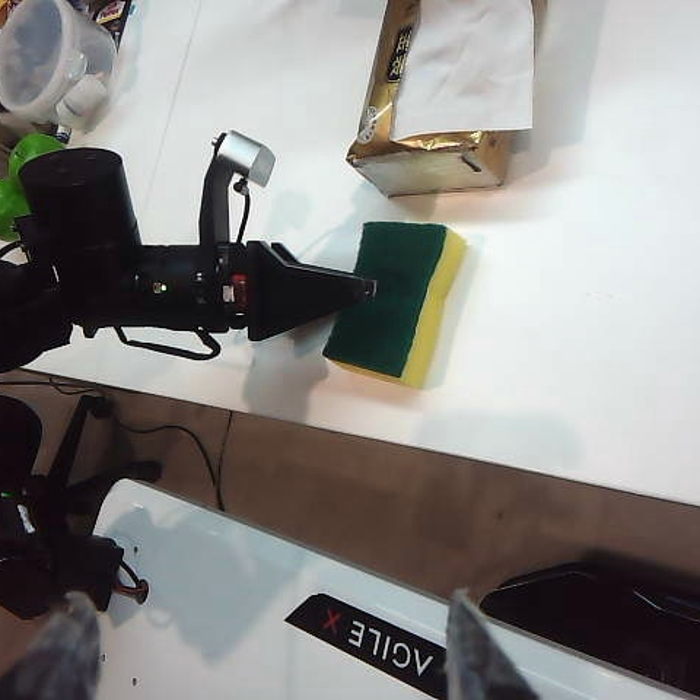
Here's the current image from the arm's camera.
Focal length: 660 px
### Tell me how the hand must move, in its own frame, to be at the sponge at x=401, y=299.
Right: 43 millimetres, down: 115 millimetres, forward: 320 millimetres

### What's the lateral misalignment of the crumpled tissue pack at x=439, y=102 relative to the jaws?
Right: 64 millimetres

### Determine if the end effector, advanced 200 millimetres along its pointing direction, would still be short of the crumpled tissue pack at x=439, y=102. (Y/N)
Y

